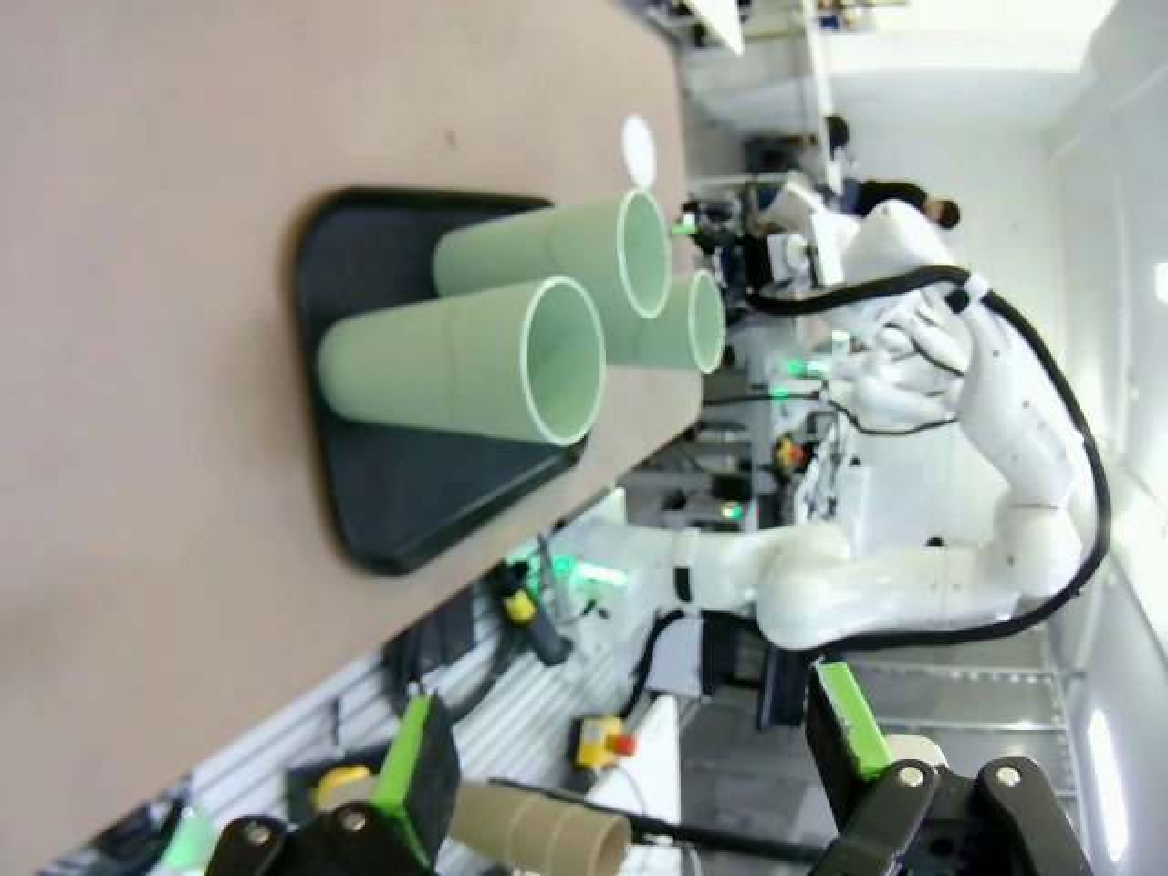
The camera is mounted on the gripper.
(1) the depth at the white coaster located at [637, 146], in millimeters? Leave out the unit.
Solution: 792
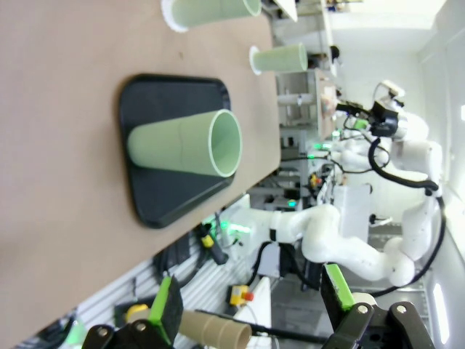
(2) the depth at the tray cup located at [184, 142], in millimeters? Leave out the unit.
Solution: 320
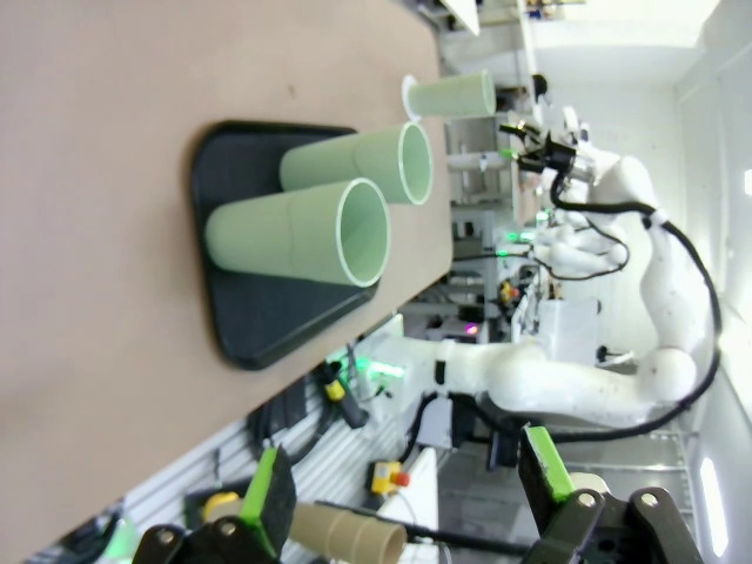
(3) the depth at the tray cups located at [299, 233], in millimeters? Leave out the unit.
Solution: 320
